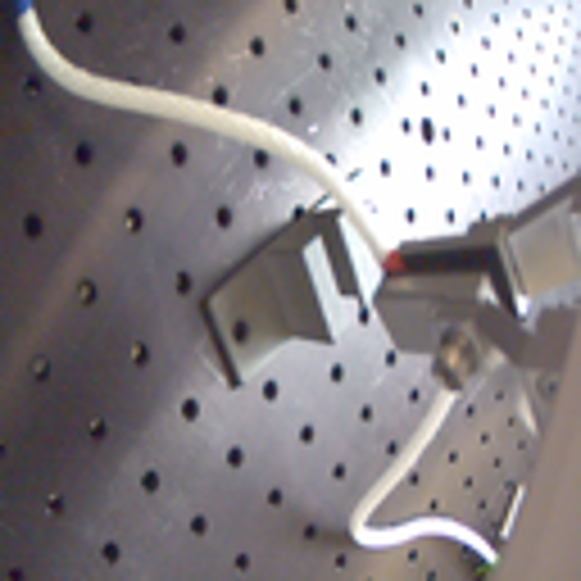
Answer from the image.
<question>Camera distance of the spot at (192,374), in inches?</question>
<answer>around 6.7in</answer>
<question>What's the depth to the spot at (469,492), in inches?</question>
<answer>around 11.1in</answer>
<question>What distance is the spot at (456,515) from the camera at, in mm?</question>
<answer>around 274mm</answer>
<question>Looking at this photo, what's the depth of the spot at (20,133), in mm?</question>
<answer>around 133mm</answer>
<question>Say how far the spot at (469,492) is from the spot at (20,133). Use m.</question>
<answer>around 0.283m</answer>
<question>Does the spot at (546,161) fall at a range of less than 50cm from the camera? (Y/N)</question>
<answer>Y</answer>
